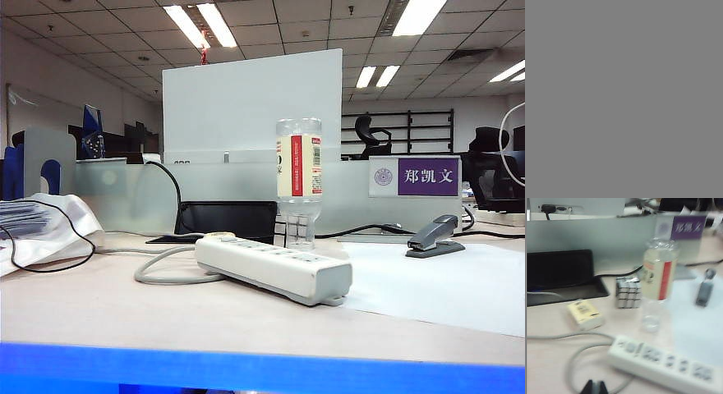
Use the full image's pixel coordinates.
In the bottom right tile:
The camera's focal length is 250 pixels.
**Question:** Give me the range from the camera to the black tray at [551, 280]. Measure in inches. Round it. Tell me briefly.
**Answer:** Somewhere near 28 in.

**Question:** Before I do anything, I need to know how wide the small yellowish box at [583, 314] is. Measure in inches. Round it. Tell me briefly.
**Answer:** 2 in

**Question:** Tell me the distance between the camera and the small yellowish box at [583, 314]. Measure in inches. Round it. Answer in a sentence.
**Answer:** I'd say 22 in.

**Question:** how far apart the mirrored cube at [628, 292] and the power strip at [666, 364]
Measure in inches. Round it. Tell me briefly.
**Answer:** Around 9 in, point to point.

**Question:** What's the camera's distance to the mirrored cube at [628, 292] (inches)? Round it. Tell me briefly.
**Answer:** Roughly 24 in.

